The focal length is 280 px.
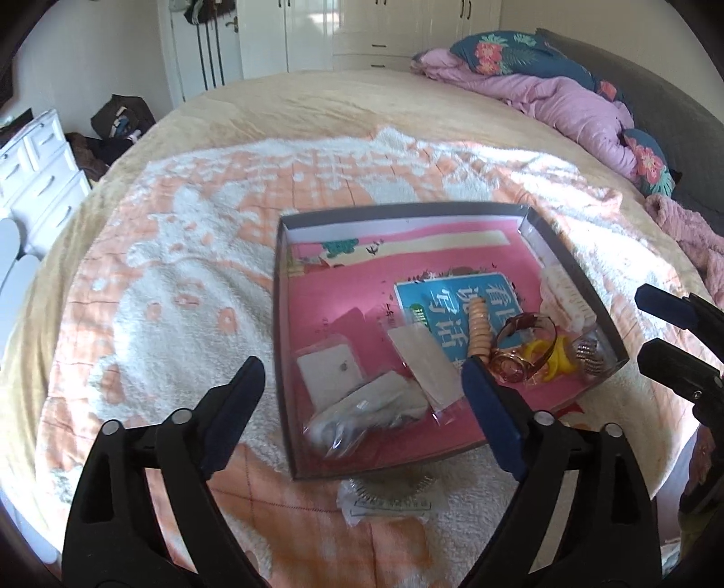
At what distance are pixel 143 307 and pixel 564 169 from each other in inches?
31.37

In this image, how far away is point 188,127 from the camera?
22.96 inches

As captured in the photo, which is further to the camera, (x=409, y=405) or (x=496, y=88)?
(x=496, y=88)

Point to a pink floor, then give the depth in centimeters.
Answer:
[358,290], 24.6 centimeters

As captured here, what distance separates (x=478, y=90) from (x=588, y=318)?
1.343m

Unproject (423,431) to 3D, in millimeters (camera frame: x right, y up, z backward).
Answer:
(42, -99, -171)

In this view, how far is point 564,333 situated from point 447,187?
256mm

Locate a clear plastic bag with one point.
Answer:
[362,416]

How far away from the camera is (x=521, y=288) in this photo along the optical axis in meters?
0.258

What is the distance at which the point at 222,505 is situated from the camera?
4.87 inches

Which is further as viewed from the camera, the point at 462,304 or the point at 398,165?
the point at 398,165

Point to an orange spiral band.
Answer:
(479, 330)

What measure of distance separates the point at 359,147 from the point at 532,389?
1.431 ft

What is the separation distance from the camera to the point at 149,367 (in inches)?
7.38

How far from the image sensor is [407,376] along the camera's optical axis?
0.190 metres

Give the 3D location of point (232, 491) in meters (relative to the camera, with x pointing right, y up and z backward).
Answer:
(-0.087, -0.137, -0.135)

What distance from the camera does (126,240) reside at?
0.924 feet

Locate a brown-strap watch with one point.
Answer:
(520, 348)

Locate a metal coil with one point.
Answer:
[389,497]

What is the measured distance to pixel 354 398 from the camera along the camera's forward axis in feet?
0.507

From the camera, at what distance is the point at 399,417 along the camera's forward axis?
15.1cm

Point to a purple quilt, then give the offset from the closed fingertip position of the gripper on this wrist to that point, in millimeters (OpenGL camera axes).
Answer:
(565, 104), offset (786, 744, -542)
